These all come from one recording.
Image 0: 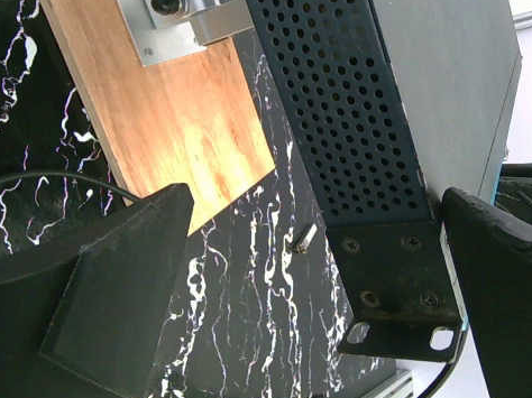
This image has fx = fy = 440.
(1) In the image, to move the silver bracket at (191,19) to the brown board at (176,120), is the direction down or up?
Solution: down
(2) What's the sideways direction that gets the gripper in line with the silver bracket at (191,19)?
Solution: left
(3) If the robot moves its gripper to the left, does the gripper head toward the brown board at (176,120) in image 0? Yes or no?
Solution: yes
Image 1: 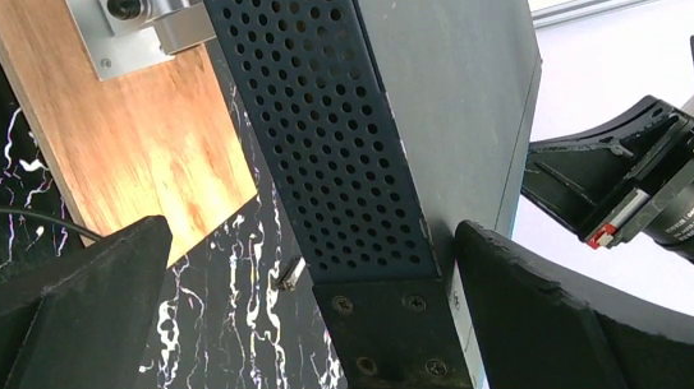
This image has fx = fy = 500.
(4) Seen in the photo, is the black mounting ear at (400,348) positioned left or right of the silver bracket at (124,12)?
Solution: right
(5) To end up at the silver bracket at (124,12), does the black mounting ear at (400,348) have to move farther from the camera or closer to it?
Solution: farther
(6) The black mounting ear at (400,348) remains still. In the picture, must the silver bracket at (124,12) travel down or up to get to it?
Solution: down
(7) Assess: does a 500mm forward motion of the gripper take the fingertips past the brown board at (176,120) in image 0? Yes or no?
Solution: yes
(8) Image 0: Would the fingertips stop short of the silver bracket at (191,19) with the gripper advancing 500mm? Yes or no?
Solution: no
